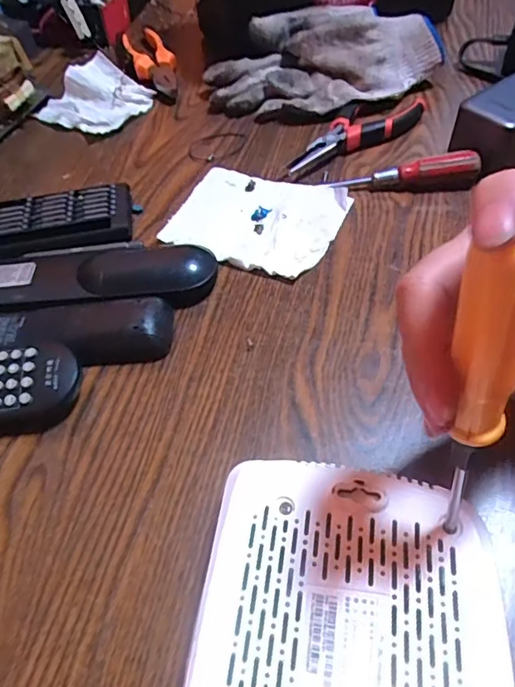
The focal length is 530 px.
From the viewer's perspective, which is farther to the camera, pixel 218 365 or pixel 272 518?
pixel 218 365

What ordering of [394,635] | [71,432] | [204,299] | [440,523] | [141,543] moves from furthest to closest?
[204,299], [71,432], [141,543], [440,523], [394,635]

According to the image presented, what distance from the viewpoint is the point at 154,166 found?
469mm

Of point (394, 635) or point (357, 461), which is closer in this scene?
point (394, 635)

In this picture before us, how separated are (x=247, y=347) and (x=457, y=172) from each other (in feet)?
0.747

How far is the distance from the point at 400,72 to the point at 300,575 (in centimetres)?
46.5

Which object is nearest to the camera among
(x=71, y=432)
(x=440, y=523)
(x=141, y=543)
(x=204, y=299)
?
(x=440, y=523)

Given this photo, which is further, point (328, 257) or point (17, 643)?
point (328, 257)

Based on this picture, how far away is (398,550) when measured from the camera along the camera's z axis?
0.776ft

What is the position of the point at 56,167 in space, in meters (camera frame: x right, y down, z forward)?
(-0.183, -0.160, 0.480)

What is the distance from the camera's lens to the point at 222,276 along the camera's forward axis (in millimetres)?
389

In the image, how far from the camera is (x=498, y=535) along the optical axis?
0.908 ft

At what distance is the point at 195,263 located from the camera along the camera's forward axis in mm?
380

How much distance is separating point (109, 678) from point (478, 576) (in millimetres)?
171

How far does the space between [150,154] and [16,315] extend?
0.686 feet

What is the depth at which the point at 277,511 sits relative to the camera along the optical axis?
25.2cm

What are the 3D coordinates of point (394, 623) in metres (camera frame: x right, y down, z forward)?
(0.057, 0.117, 0.220)

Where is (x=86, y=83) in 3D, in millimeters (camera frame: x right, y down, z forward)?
(-171, -260, 529)

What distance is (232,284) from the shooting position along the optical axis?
1.261ft

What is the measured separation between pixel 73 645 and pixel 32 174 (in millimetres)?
393

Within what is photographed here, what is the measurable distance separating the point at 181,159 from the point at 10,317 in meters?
0.215

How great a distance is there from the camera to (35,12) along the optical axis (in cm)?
57.1

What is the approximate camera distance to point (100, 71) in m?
0.542
